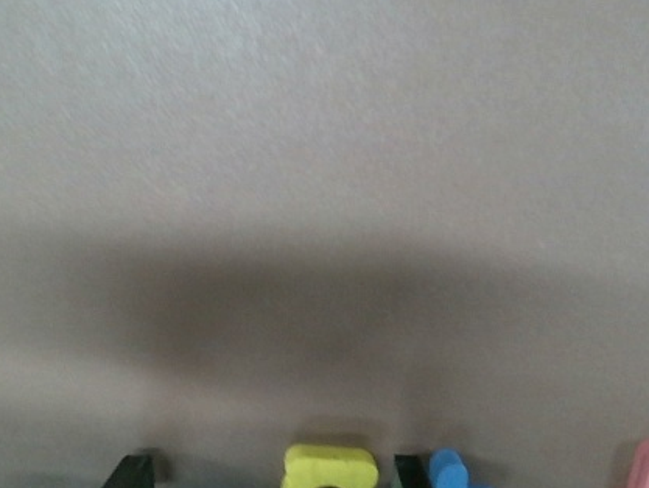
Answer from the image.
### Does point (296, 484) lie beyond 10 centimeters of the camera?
yes

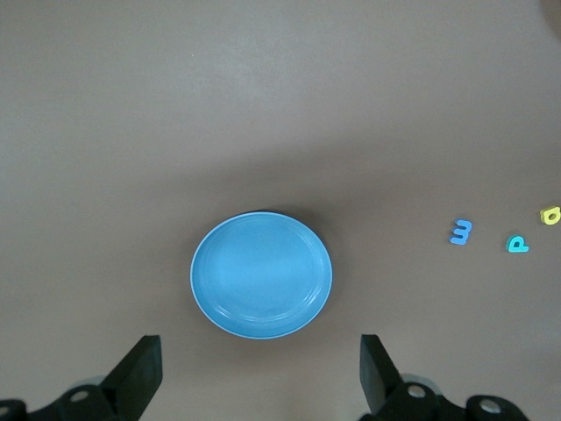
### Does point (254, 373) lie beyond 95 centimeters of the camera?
no

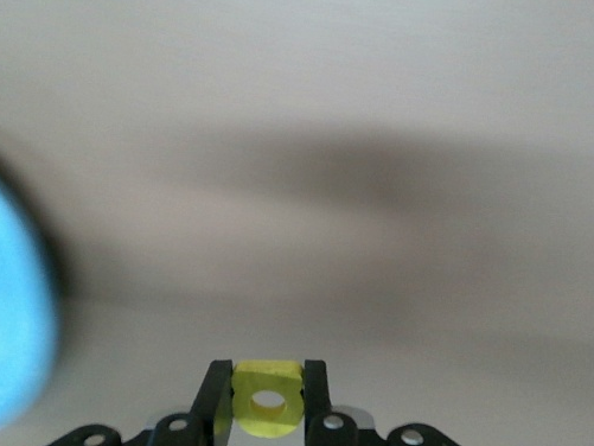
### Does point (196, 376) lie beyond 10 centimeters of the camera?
yes

